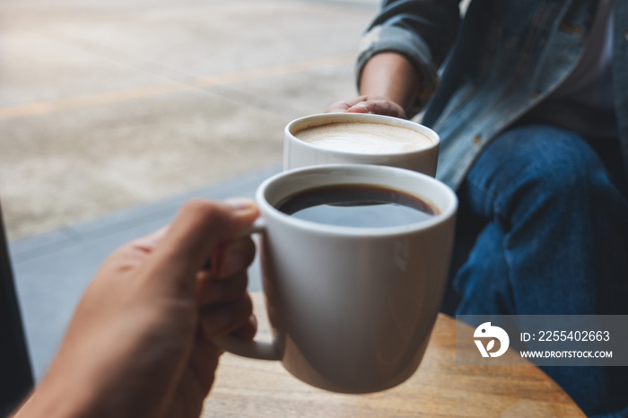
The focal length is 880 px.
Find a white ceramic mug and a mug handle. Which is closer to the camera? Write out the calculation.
White ceramic mug: pixel (351, 283), depth ~ 37.2 cm
Mug handle: pixel (239, 342), depth ~ 41.7 cm
Comparison: 37.2 < 41.7
Answer: white ceramic mug
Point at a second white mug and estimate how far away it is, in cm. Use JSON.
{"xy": [355, 156], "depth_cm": 44.2}
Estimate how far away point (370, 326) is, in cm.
38.3
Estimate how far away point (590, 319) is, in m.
0.66
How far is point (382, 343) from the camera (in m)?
0.39
